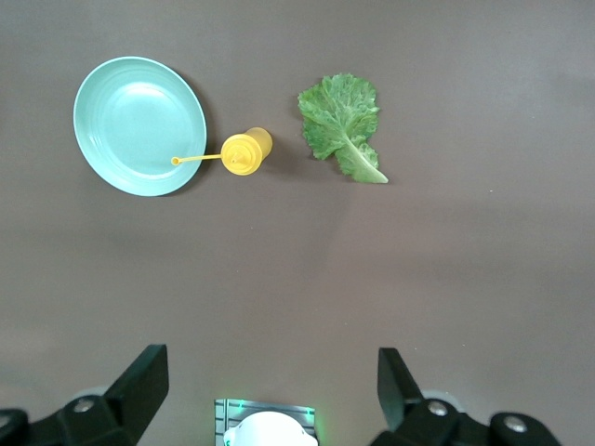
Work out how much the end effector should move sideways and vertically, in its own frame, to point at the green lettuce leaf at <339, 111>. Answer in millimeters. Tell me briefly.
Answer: Move 71 millimeters right and 180 millimeters up.
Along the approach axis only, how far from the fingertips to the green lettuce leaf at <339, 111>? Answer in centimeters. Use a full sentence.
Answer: The gripper's remaining advance to be level with the green lettuce leaf at <339, 111> is 36.9 centimeters.
